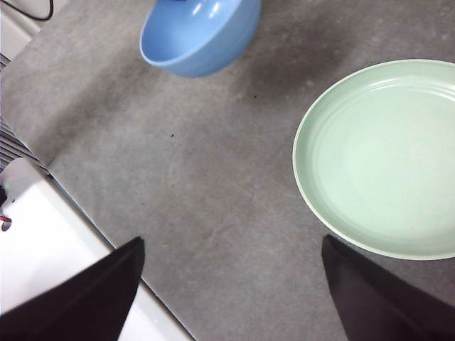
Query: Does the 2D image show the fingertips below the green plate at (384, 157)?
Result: Yes
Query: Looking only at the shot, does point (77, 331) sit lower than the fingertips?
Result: Yes
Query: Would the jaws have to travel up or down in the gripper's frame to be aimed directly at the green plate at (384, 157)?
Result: Down
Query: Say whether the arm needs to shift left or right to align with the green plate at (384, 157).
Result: Right
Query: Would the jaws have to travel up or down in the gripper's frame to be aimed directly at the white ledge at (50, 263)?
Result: Down
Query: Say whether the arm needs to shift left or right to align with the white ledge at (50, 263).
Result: Left
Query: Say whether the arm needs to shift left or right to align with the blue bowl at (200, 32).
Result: Left
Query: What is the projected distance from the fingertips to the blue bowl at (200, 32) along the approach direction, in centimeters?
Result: 30.4 centimeters
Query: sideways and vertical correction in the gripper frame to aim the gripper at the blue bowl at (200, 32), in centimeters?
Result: 3.9 centimeters to the left; 8.6 centimeters up
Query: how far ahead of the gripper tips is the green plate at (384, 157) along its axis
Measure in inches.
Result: 7.7 inches
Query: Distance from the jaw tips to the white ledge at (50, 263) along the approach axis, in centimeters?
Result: 23.7 centimeters
